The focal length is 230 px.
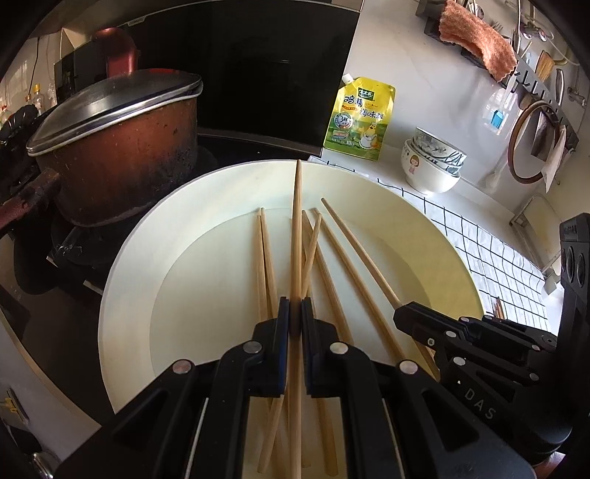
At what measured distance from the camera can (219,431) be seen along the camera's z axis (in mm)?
40

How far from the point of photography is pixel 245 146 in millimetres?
386

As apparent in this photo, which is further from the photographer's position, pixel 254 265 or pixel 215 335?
pixel 254 265

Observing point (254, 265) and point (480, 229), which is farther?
point (480, 229)

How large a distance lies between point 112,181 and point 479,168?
0.702 metres

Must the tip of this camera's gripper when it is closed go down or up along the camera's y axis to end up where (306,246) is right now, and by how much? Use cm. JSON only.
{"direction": "up", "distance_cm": 3.6}

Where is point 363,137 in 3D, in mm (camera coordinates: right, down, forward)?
(141, -227, 411)

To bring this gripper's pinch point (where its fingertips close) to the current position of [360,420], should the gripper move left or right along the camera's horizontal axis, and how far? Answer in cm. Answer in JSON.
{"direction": "right", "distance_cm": 1.7}

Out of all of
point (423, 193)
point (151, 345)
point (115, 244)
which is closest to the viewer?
point (151, 345)

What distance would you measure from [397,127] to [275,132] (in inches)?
10.42

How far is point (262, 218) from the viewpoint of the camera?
22.6 centimetres

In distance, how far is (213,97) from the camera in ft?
1.138

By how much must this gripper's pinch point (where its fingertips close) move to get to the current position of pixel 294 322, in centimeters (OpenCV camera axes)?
(0.0, 0.6, -1.4)

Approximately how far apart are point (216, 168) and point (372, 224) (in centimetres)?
19.1

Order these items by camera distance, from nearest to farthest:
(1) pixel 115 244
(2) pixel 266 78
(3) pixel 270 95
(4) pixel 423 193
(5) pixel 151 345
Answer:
1. (5) pixel 151 345
2. (1) pixel 115 244
3. (2) pixel 266 78
4. (3) pixel 270 95
5. (4) pixel 423 193

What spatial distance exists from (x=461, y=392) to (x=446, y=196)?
0.499m

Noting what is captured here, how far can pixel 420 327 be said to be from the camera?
0.122m

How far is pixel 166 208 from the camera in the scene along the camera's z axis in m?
0.153

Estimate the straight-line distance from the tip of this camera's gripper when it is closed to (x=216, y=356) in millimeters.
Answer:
72

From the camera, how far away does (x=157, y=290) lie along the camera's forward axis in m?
0.160

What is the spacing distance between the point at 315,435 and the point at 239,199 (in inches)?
8.51

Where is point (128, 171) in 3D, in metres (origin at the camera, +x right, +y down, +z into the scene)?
(-0.124, -0.056, 0.128)

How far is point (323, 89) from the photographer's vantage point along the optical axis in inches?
12.48

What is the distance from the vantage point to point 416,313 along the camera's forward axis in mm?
130

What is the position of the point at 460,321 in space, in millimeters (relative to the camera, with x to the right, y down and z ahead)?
(114, 52, 119)

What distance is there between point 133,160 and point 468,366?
24.1 cm

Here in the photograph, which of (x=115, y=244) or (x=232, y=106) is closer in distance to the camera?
(x=115, y=244)
